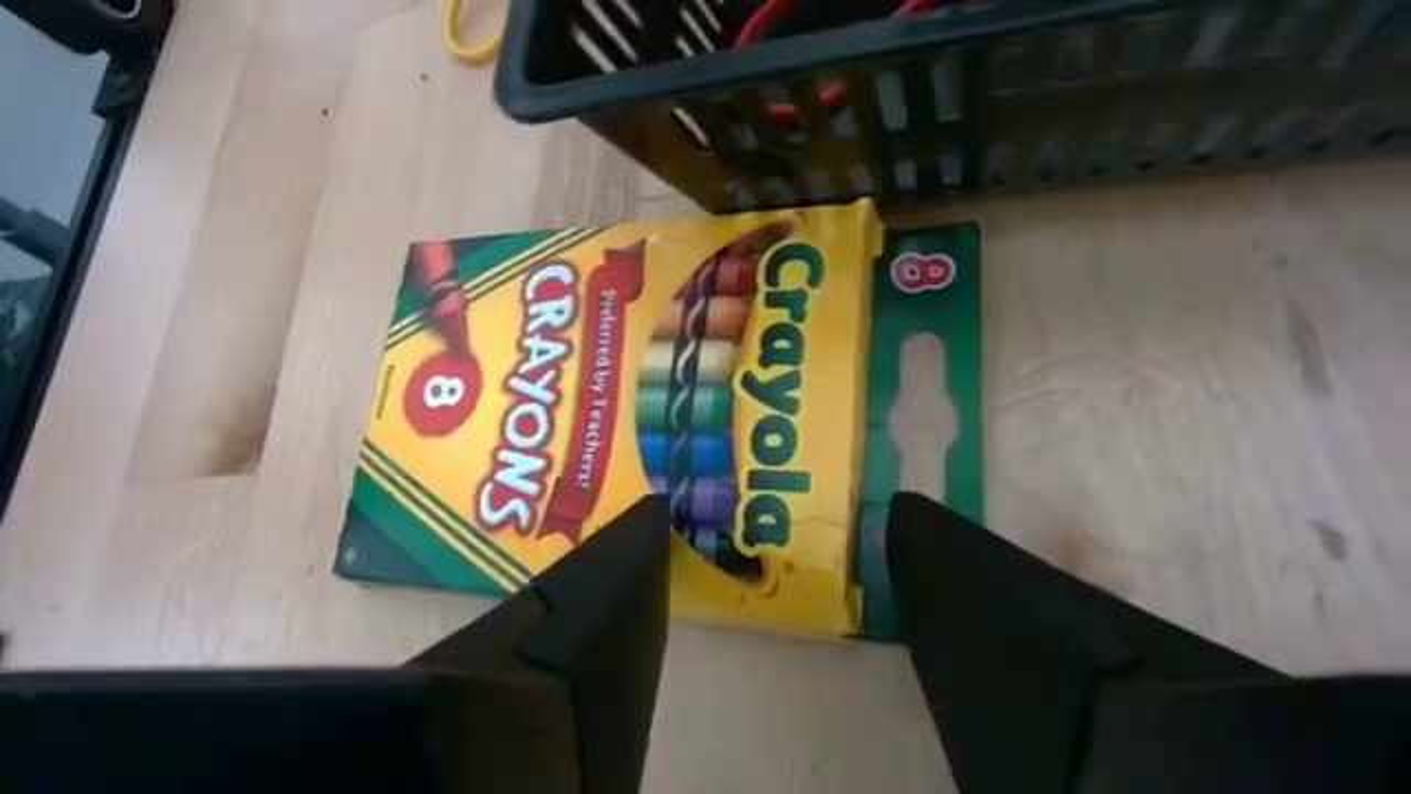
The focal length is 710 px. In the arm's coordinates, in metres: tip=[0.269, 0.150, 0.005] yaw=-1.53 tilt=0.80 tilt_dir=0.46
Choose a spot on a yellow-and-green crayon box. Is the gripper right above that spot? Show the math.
Yellow-and-green crayon box: pixel (660, 420)
Where the gripper would land: (777, 520)
Error right in the image ≈ -0.018 m
Error up in the image ≈ 0.017 m
Image right, in the arm's axes = (cos(yaw), sin(yaw)) = (cos(-1.53), sin(-1.53)) = (0.041, -0.999)
Image up, in the arm's axes = (-sin(yaw), cos(yaw)) = (0.999, 0.041)
Move = error right · image right + error up · image up = -0.018 · (0.041, -0.999) + 0.017 · (0.999, 0.041) = (0.016, 0.019) m
New position = tip + move = (0.269, 0.150) + (0.016, 0.019) = (0.285, 0.169) m
Distance to move = √(0.016² + 0.019²) = 0.025 m
Lined up (within 0.02 m)? 0.025 ≥ 0.02, so no
